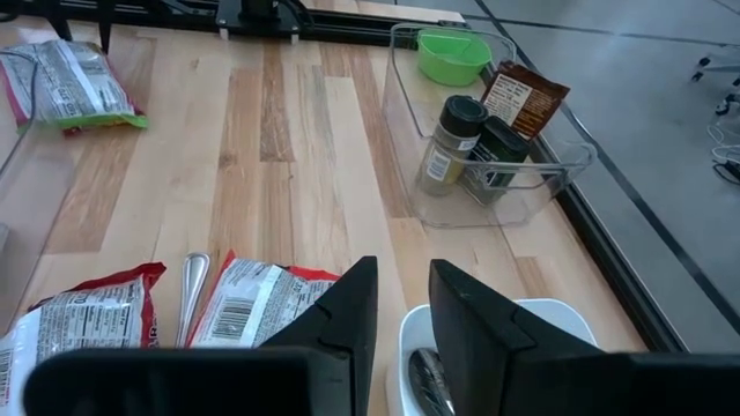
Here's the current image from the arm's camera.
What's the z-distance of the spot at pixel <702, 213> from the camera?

202.2 centimeters

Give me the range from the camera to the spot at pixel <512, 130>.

40.3 centimeters

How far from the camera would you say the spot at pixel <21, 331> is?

21.4 centimeters

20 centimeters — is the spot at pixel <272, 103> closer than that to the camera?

no

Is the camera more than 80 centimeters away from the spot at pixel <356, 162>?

no

